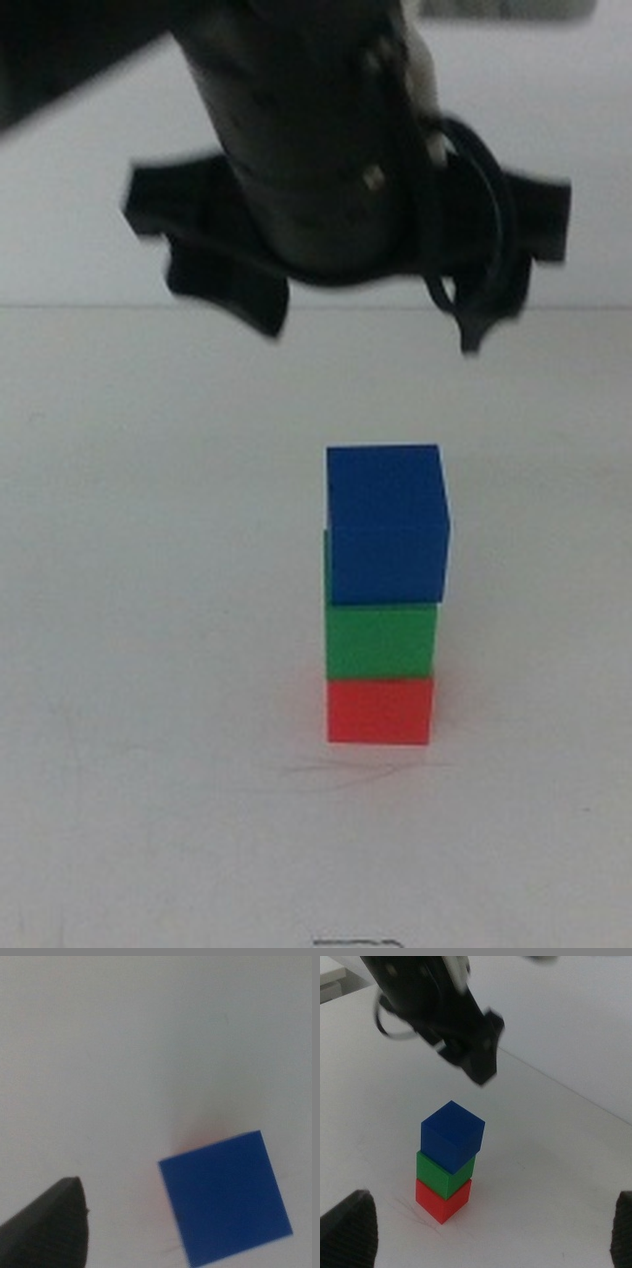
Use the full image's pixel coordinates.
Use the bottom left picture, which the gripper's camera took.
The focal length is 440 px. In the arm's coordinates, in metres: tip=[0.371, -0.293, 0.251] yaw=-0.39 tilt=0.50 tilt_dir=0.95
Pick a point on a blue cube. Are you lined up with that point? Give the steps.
Blue cube: pixel (226, 1196)
Going straight down, the gripper lands at: (183, 1171)
Offset right in the picture ≈ 0.018 m
Offset up in the picture ≈ -0.010 m
Picture right, in the arm's axes = (cos(yaw), sin(yaw)) = (cos(-0.39), sin(-0.39)) = (0.925, -0.380)
Picture up, in the arm's axes = (-sin(yaw), cos(yaw)) = (0.380, 0.925)
Move = offset right × picture right + offset up × picture up = 0.018 × (0.925, -0.380) + (-0.010) × (0.380, 0.925) = (0.013, -0.016) m
Target = tip + move = (0.371, -0.293) + (0.013, -0.016) = (0.384, -0.309) m
Length of the move = √(0.013² + (-0.016)²) = 0.021 m
Lined up (within 0.02 m)? 0.021 ≥ 0.02, so no
